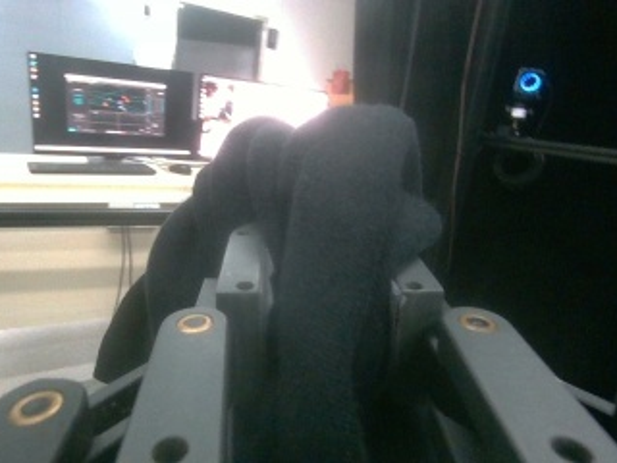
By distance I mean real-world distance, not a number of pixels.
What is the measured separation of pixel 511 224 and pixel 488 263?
0.17 m

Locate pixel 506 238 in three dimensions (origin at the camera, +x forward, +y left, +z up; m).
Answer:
(1.547, -0.697, -0.024)

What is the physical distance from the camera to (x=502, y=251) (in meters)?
1.56

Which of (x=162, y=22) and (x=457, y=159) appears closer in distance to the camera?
(x=457, y=159)

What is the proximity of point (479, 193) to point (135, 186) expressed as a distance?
1242 mm

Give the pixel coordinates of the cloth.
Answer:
[346,240]

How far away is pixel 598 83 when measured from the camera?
1.34m

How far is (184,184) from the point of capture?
58.38 inches

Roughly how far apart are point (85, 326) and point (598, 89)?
6.884 feet

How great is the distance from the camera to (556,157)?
1.41 metres

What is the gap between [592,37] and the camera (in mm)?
1354

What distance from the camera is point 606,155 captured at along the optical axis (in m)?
1.26

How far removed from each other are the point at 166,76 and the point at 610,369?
5.960ft

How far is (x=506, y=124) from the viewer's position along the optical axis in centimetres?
153.6

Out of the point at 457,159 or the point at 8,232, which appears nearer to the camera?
the point at 8,232

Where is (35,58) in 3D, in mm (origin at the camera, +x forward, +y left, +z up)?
(1393, 965, 612)

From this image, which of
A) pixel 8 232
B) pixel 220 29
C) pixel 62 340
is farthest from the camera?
pixel 220 29

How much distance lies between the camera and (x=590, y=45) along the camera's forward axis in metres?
1.36
